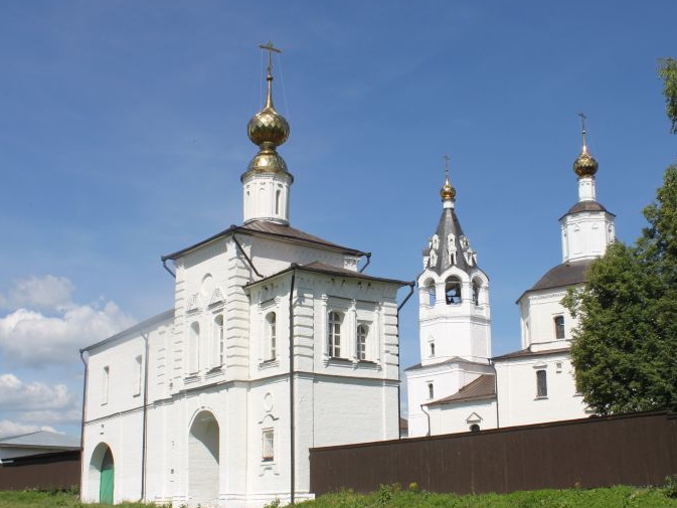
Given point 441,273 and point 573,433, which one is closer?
point 573,433

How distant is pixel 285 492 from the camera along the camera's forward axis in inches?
998

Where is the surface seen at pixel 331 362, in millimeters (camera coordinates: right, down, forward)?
(-193, 3027, 26597)

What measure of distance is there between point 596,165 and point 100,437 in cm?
2903

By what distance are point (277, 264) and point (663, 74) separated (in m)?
14.1

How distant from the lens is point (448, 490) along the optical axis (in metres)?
20.8

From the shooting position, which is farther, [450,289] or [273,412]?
[450,289]

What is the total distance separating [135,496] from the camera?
3263cm

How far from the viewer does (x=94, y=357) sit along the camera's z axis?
39.1 m

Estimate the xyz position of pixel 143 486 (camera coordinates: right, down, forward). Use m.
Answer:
(-6.54, 7.80, 32.16)

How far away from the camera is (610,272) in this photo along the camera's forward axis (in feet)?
91.2

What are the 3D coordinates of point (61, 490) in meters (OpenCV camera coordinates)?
(-11.40, 9.76, 39.70)

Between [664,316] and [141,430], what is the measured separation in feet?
59.0

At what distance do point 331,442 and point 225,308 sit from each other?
5166 mm

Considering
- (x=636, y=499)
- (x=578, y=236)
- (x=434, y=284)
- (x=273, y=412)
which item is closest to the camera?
(x=636, y=499)

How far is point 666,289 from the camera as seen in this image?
2649cm

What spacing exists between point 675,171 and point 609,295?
464 inches

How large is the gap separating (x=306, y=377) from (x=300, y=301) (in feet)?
6.93

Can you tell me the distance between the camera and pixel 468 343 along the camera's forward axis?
55819 mm

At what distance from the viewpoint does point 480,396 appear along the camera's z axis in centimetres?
5052

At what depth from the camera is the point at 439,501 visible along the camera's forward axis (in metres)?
19.6

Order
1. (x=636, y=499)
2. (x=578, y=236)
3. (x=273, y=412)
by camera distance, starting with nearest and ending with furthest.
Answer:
(x=636, y=499) < (x=273, y=412) < (x=578, y=236)

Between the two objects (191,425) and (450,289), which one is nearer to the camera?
(191,425)
